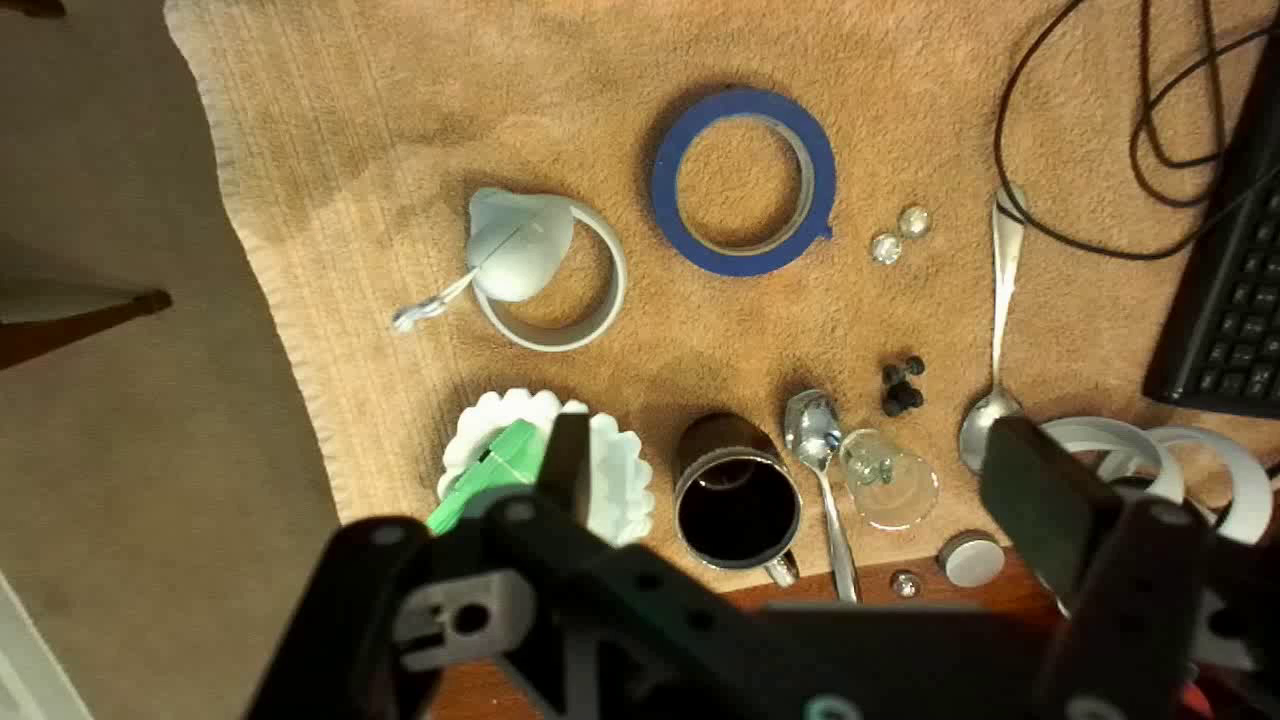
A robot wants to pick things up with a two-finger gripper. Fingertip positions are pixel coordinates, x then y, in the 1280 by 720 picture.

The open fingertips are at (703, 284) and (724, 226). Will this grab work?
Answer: Yes

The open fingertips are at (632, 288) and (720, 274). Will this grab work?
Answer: No

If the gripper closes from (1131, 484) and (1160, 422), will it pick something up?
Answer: Yes

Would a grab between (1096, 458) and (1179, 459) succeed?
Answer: Yes

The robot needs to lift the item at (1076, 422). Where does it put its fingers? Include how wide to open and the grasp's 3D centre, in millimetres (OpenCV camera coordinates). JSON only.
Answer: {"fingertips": [[1140, 424], [1142, 486]], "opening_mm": 42, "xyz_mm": [302, 56, 448]}

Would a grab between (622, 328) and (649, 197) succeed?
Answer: No

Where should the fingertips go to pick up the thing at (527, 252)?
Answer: [[509, 311], [531, 173]]

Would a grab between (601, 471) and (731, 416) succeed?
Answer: No

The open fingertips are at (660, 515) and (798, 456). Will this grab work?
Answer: Yes

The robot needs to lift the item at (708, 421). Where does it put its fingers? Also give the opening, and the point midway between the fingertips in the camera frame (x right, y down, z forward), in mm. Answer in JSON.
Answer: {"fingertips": [[659, 513], [803, 470]], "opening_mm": 90, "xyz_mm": [51, 77, 442]}

